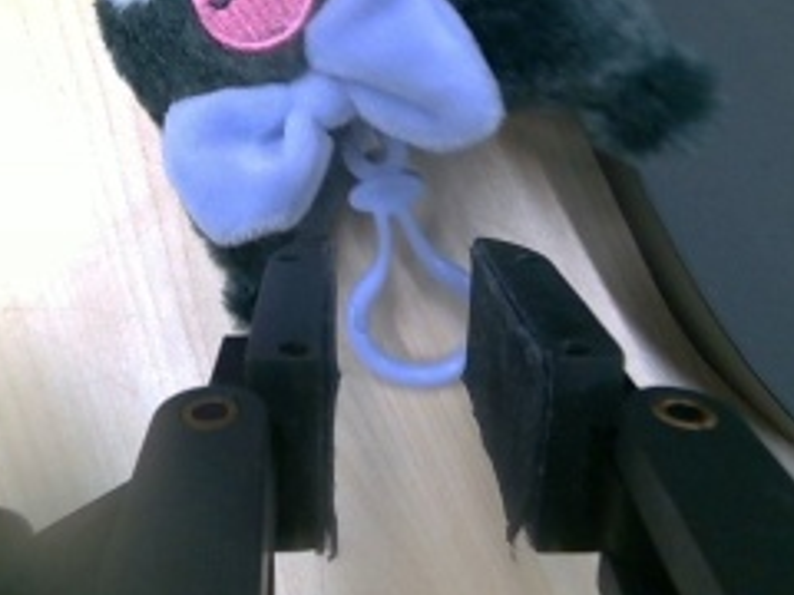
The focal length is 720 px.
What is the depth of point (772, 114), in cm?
13.0
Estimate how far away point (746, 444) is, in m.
0.063
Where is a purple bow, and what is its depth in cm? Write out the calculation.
Location: (395, 74)
Edges: (173, 183), (464, 27)
Span in pixels = √((464 − 173)² + (183 − 27)²) = 330 px
Real span ≈ 4.7 cm
Depth = focal length × real span ÷ span in pixels = 720 × 4.7 ÷ 330 = 10.3 cm
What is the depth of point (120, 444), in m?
0.155
